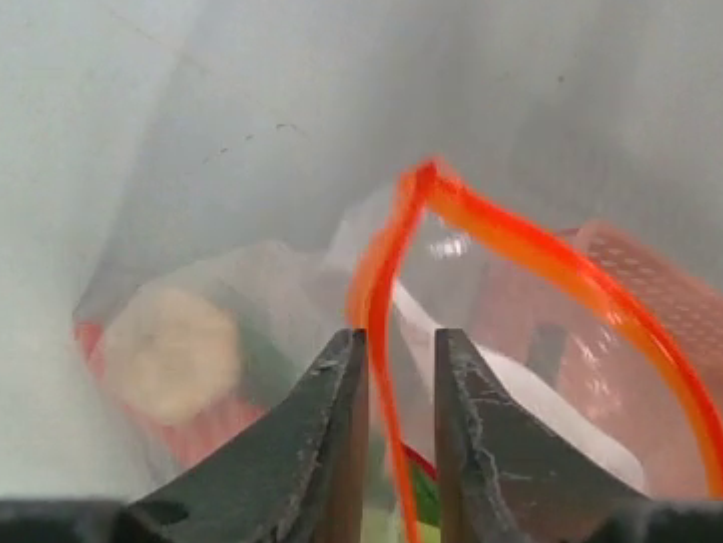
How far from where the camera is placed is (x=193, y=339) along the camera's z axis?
40.8 cm

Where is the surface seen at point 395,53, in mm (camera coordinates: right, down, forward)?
(20, -123, 481)

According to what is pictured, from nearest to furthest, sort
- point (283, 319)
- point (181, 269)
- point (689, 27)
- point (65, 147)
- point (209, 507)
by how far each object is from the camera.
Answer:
point (209, 507) < point (65, 147) < point (181, 269) < point (283, 319) < point (689, 27)

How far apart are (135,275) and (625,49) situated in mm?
388

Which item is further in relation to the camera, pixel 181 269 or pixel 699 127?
pixel 699 127

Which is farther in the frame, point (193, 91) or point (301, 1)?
point (301, 1)

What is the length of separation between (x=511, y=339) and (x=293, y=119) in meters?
0.191

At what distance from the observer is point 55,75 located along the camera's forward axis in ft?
1.234

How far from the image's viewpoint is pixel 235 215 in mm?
422

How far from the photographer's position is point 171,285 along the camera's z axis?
403 millimetres

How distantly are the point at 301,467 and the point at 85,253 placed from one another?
0.315m

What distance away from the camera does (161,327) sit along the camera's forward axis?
1.311ft

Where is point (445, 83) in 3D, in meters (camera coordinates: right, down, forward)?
(0.050, -0.110, 0.500)

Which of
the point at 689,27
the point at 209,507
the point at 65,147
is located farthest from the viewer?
the point at 689,27

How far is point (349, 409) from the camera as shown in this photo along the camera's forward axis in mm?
113

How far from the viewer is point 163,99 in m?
0.403

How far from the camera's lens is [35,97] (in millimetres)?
371

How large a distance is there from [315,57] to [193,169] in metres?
0.094

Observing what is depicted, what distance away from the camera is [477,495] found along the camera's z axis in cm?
8.3

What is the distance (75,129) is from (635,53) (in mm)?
402

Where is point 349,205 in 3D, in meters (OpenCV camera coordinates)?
(-0.006, -0.035, 0.460)

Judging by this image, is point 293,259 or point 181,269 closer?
point 181,269

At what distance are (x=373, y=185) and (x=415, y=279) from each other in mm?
57
